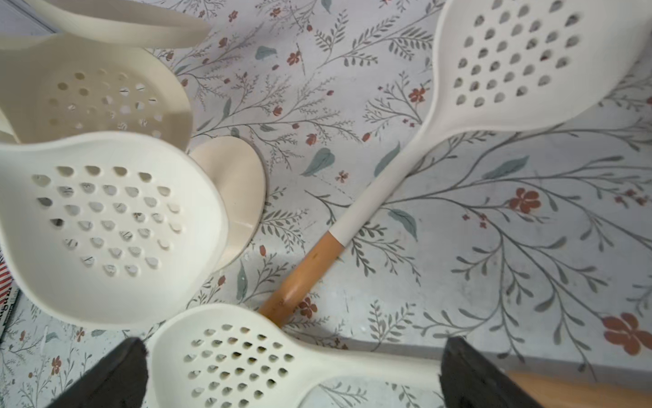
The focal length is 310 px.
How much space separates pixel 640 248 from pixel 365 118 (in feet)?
0.61

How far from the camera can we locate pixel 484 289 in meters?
0.21

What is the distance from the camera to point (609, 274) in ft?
0.62

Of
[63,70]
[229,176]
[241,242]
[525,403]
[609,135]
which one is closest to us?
[525,403]

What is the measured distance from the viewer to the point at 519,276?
0.664 ft

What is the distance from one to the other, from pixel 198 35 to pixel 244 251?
17.3 centimetres

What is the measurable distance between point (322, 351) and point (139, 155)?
167 mm

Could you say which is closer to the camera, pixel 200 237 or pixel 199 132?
pixel 200 237

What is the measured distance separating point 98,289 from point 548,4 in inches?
12.68

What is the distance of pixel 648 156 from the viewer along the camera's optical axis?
19.5 cm

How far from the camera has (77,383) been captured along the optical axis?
0.07 meters

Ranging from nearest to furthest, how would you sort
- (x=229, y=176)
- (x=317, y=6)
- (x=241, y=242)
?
(x=241, y=242)
(x=229, y=176)
(x=317, y=6)

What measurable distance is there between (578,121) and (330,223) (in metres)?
0.18

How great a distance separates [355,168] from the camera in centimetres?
26.2

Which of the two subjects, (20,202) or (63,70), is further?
(63,70)

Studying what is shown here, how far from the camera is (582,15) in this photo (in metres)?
0.20

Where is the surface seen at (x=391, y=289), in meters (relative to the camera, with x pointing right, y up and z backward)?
(0.045, -0.055, -0.227)

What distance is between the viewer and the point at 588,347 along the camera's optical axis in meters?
0.18

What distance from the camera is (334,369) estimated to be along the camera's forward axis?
8.57 inches

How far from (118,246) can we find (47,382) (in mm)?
311

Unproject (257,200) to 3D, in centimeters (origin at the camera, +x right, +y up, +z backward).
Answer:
(-6.6, 0.4, -28.6)

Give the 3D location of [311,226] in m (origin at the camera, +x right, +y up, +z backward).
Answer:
(-0.014, -0.017, -0.263)
